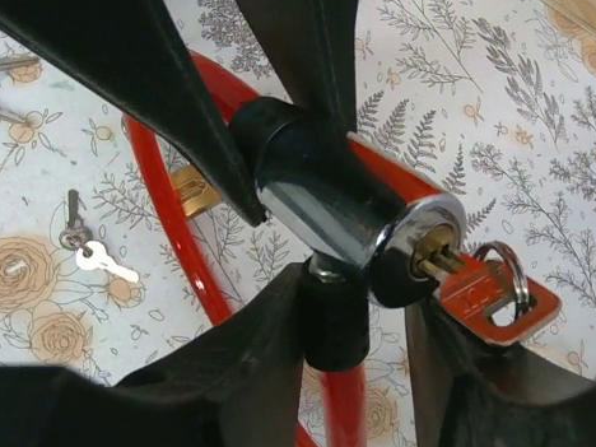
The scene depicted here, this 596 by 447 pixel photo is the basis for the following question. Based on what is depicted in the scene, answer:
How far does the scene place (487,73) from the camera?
37.5cm

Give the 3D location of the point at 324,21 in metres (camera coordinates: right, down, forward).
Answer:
(0.005, -0.038, 0.102)

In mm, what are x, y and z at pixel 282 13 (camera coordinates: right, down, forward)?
(-3, -43, 111)

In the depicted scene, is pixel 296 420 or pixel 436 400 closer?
pixel 436 400

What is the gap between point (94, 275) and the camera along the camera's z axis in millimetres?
309

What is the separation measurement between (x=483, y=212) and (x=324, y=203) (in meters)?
0.27

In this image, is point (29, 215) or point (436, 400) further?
point (29, 215)

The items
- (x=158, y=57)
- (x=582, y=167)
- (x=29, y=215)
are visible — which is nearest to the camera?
(x=158, y=57)

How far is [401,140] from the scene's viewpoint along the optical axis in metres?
0.35

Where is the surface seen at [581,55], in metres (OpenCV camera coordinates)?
(0.214, -0.127, 0.391)

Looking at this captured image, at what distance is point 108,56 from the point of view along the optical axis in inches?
3.19

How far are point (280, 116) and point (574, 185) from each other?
0.32 meters

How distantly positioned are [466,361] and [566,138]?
0.35 metres

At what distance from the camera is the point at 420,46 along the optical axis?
0.37 m

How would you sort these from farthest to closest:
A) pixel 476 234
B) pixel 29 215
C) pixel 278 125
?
1. pixel 476 234
2. pixel 29 215
3. pixel 278 125

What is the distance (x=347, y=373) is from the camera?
137 mm

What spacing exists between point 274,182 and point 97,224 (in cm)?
22.4

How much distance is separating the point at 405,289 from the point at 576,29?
38.6 centimetres

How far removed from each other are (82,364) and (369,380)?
0.15 meters

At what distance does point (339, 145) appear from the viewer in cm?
11.1

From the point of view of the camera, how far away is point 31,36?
0.07m

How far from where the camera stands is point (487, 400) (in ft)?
0.20
